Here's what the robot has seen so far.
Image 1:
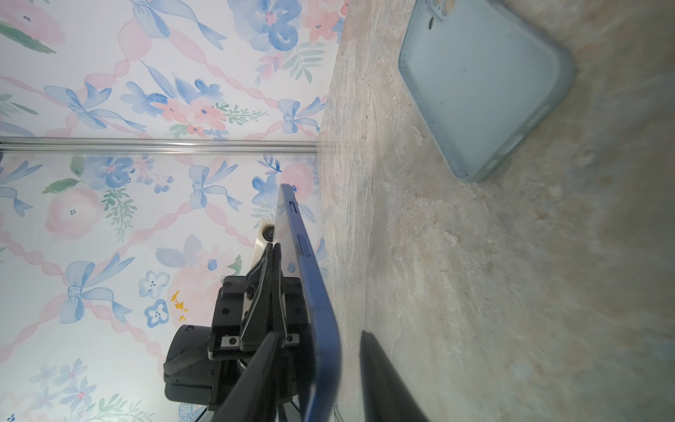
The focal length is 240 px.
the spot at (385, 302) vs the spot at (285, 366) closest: The spot at (285, 366).
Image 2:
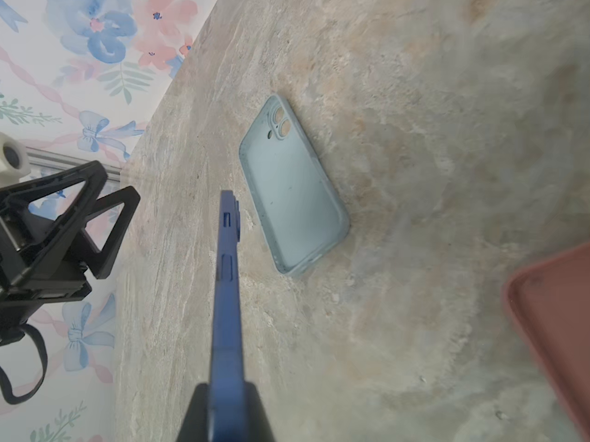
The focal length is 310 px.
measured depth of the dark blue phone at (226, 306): 8.8 cm.
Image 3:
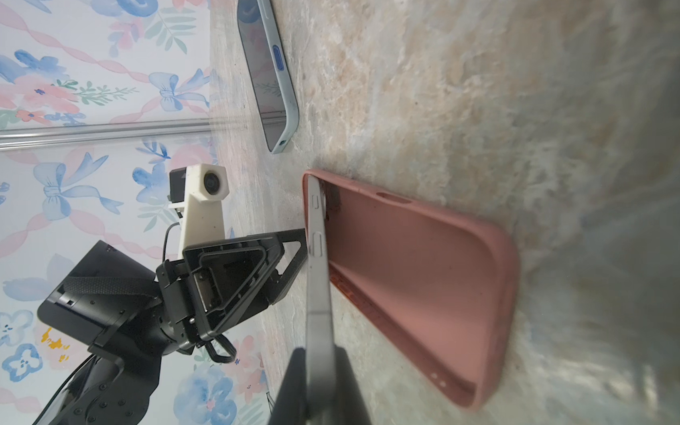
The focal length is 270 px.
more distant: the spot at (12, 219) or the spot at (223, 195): The spot at (12, 219).
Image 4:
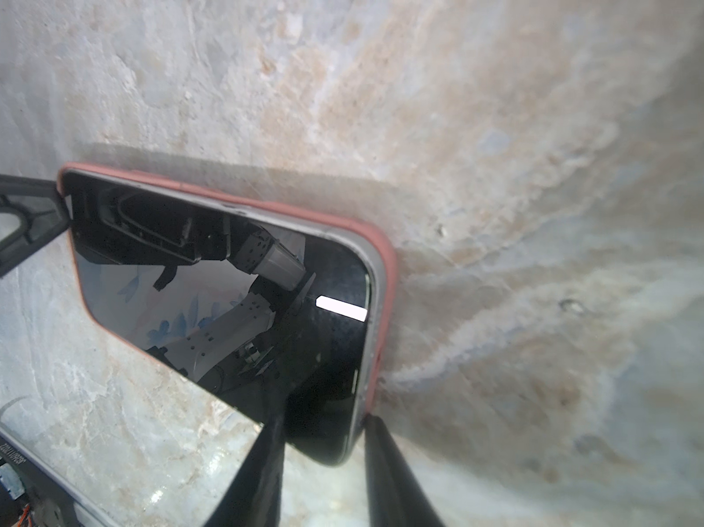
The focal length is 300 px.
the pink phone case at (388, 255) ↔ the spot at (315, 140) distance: 3.8 cm.
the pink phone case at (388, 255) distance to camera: 8.4 cm.
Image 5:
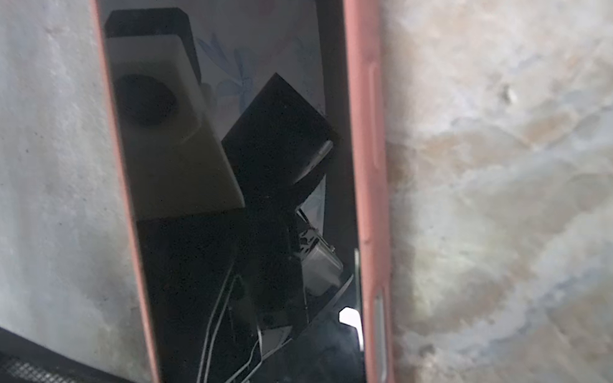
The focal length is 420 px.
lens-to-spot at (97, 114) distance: 13.6 cm.
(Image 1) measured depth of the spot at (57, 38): 46.6 cm.
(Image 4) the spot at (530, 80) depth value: 6.7 cm.
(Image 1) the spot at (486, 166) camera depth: 14.5 cm.
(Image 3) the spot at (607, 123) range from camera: 6.8 cm.
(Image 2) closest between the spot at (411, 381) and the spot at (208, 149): The spot at (411, 381).
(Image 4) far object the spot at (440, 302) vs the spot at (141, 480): The spot at (141, 480).
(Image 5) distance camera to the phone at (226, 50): 9.1 cm.
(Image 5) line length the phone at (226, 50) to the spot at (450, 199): 5.4 cm.
